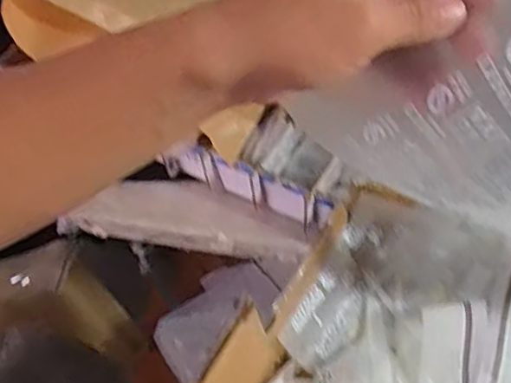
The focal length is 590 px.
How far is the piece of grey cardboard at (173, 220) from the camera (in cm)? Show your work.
Opposite edges: (68, 213), (307, 247)
Actual size ≈ 29.2 cm
Apparent size = √((307 − 68)² + (247 − 213)²) = 241 px
Depth = focal length × actual size ÷ apparent size = 590 × 29.2 ÷ 241 = 71.5 cm
